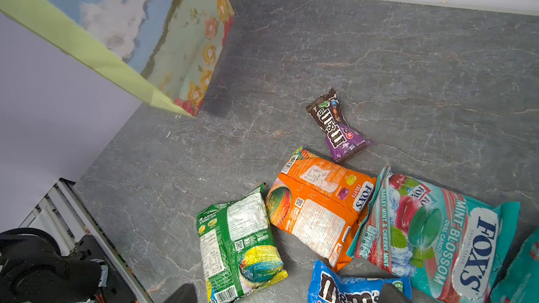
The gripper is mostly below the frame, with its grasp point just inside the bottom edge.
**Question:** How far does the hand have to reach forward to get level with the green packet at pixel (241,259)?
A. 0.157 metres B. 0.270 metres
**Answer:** A

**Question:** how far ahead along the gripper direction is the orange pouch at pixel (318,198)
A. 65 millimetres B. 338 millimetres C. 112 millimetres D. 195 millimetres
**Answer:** D

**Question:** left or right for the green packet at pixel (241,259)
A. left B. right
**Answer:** A

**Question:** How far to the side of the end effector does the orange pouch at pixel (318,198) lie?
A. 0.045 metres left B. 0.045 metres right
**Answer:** B

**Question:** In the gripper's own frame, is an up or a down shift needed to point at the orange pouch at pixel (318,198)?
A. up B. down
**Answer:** B

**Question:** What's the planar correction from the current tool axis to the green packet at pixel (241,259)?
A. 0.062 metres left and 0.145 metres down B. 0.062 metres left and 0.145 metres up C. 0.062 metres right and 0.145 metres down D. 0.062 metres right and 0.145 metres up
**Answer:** A

